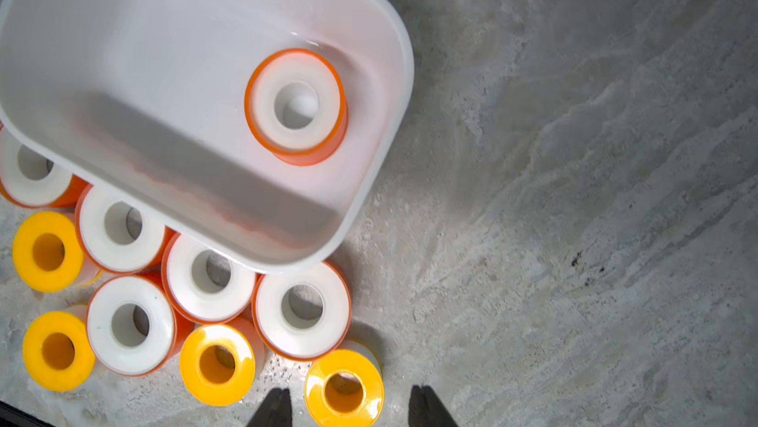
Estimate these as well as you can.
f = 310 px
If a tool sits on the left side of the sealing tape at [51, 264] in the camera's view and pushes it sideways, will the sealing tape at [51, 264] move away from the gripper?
No
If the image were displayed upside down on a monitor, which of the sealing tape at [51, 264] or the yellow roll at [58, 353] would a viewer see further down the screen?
The sealing tape
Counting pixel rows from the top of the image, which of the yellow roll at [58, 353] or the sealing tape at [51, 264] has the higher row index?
The yellow roll
